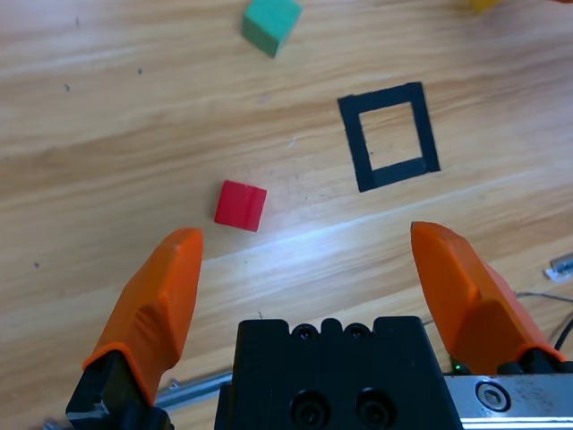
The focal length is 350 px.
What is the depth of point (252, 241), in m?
0.363
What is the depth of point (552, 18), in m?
0.420
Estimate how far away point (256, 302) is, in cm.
36.5
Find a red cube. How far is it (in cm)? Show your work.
Location: (242, 202)
Edges: (235, 227), (245, 184)
Size in the image = sqrt((245 - 235)**2 + (227 - 184)**2) = 44 px
True size ~ 4.0 cm
Depth = focal length * true size / size in the image = 350 * 4.0 / 44 = 31.8 cm
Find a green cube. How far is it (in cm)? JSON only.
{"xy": [269, 20], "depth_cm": 31.9}
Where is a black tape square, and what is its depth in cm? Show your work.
Location: (410, 93)
Edges: (379, 90), (400, 180)
Size in the image = sqrt((400 - 379)**2 + (180 - 90)**2) = 92 px
True size ~ 10.1 cm
Depth = focal length * true size / size in the image = 350 * 10.1 / 92 = 38.4 cm
